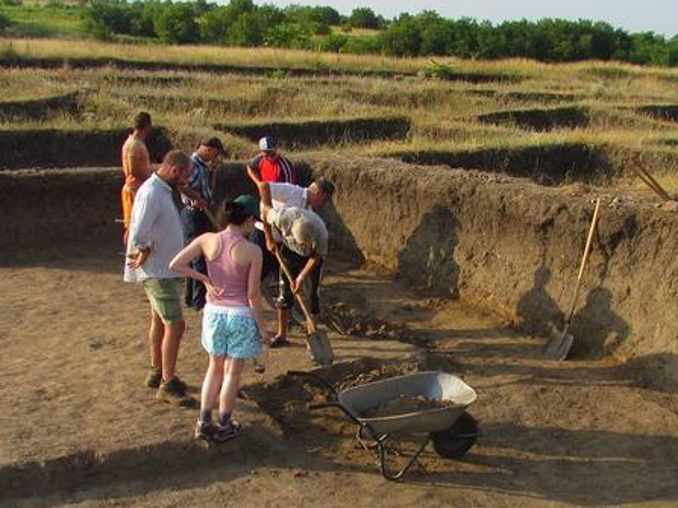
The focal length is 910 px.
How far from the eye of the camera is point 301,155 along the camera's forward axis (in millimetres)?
10260

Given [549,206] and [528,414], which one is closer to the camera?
[528,414]

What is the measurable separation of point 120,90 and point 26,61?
705cm

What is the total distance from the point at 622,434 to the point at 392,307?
2.79m

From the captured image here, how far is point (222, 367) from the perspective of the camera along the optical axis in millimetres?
5244

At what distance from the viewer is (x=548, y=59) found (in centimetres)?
3895

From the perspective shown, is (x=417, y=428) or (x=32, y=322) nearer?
(x=417, y=428)

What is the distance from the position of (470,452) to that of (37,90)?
45.8 feet

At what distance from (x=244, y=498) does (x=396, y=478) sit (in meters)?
0.85

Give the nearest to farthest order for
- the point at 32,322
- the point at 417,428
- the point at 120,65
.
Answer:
the point at 417,428 < the point at 32,322 < the point at 120,65

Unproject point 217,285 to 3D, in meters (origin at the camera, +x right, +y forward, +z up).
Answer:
(-0.66, 5.09, -0.17)

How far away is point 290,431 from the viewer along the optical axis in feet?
18.7

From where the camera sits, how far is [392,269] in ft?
29.7

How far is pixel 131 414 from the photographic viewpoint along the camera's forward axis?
5.55m

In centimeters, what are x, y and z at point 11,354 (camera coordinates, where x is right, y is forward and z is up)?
(-231, 665, -70)

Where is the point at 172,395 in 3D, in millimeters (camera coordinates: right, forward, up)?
(-1027, 5761, -871)

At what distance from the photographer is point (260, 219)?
699 centimetres

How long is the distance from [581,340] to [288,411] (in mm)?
2581

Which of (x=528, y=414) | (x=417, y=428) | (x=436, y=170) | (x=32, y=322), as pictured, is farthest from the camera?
(x=436, y=170)

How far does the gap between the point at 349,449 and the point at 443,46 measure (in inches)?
1388

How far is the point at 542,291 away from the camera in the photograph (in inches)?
297

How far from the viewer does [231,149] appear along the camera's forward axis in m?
11.6

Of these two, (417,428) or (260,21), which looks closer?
(417,428)
